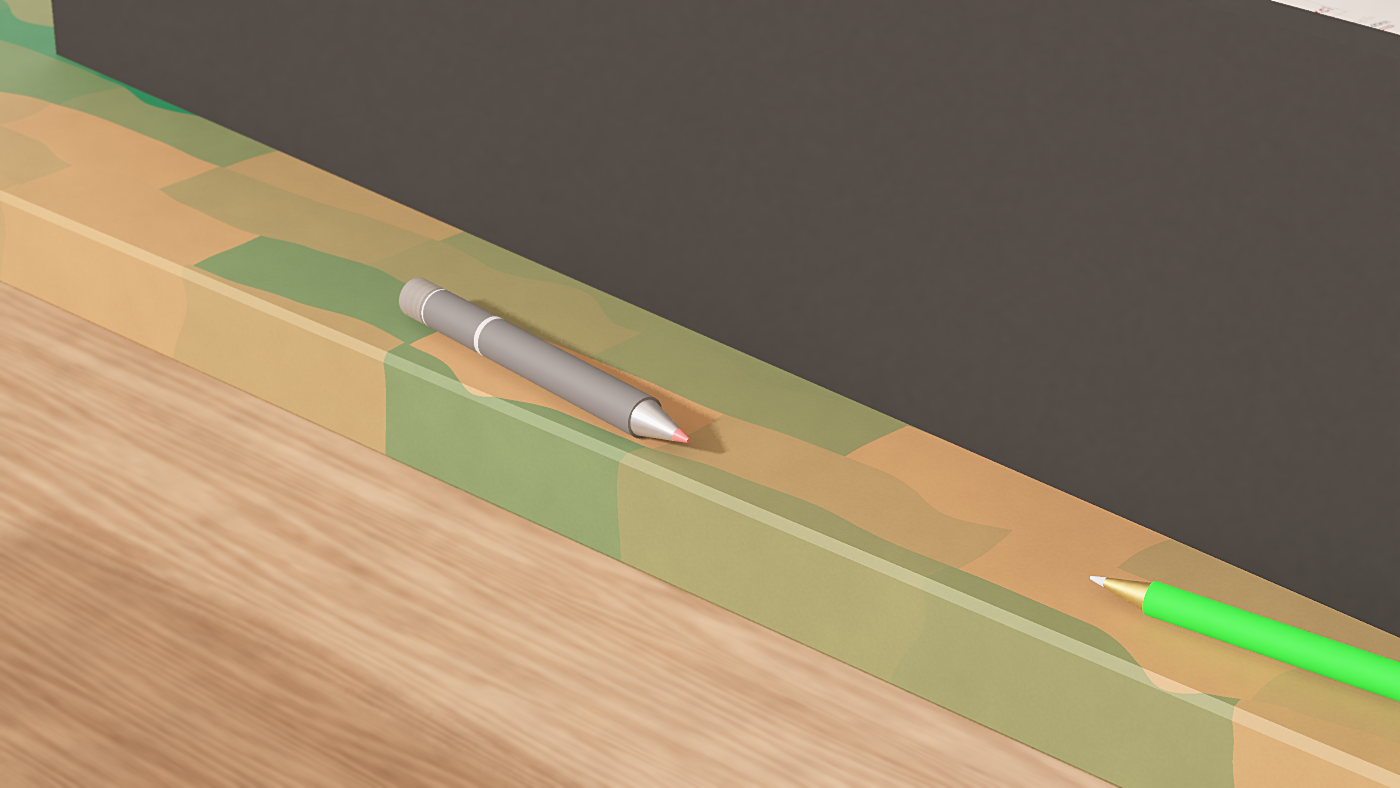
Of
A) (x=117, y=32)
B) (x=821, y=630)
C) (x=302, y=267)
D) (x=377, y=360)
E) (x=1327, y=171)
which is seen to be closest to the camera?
(x=1327, y=171)

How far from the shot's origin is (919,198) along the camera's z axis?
2.034 feet

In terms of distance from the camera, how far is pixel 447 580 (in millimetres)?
2274

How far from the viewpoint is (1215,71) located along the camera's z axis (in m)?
0.55

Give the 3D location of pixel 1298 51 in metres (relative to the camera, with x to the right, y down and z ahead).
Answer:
(0.118, -0.067, 0.533)

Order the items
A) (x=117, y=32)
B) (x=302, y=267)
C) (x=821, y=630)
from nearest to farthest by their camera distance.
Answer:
(x=821, y=630) → (x=302, y=267) → (x=117, y=32)

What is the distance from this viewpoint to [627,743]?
2.05 m

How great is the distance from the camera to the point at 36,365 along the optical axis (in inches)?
104.33

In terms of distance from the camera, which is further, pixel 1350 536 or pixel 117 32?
pixel 117 32

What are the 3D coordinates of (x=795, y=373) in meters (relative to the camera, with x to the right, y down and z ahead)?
(0.024, -0.005, 0.669)

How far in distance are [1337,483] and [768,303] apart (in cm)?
16.4

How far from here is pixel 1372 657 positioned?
0.54 m

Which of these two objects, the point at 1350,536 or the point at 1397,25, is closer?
the point at 1350,536

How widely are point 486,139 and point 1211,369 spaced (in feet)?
0.78

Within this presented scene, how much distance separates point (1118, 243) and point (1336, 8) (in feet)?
1.09

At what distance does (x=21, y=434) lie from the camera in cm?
251.3

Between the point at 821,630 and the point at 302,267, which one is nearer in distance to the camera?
the point at 821,630

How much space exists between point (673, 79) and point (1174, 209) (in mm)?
152

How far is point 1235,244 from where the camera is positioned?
0.56 m

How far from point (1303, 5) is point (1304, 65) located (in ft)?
1.19

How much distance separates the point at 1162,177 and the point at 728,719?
154.7 centimetres

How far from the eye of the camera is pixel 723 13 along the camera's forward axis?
649 millimetres

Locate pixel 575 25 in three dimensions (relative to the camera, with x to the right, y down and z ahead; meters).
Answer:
(-0.032, -0.094, 0.691)
